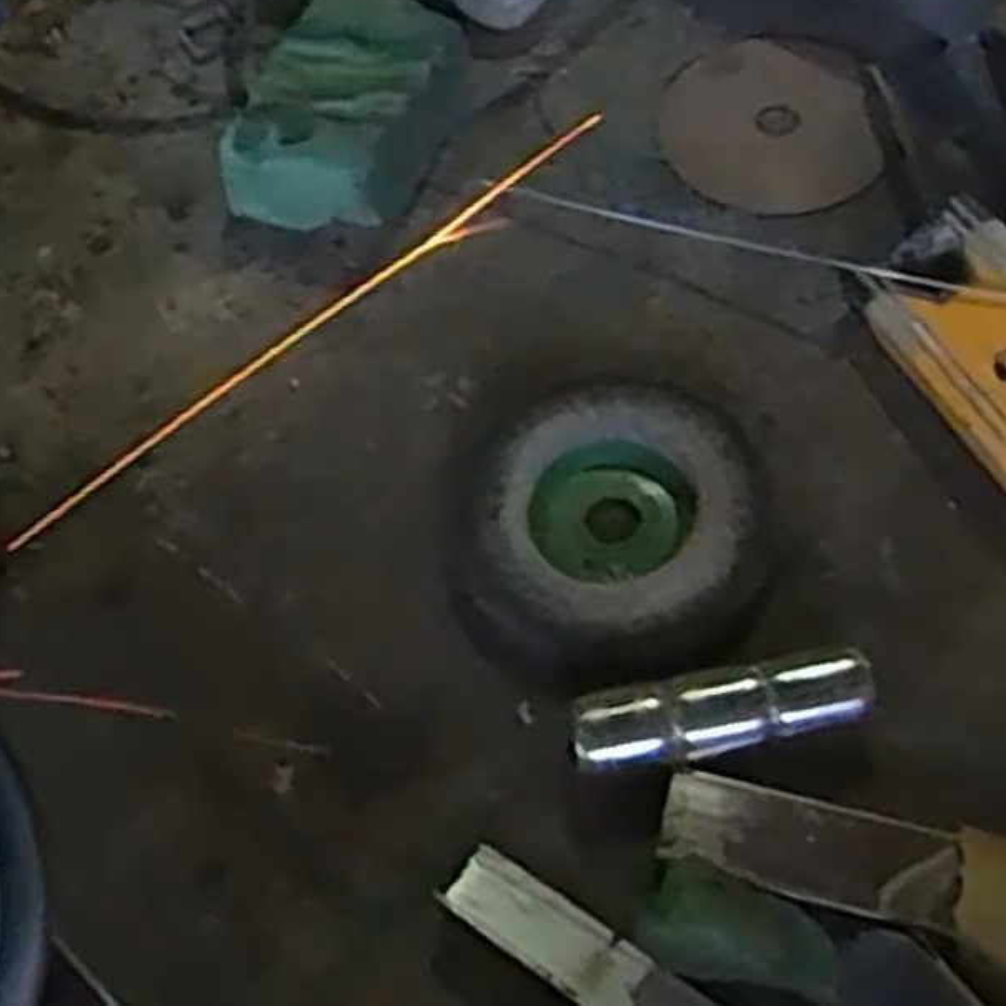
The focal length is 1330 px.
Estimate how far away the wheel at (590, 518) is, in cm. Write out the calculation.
Endpoints: (452, 538), (771, 538)
Actual span ≈ 9.2 cm
Span in the image = 771 − 452 = 319 px
Distance from the camera = focal length × actual span ÷ span in the image = 1330 × 9.2 ÷ 319 = 38.4 cm
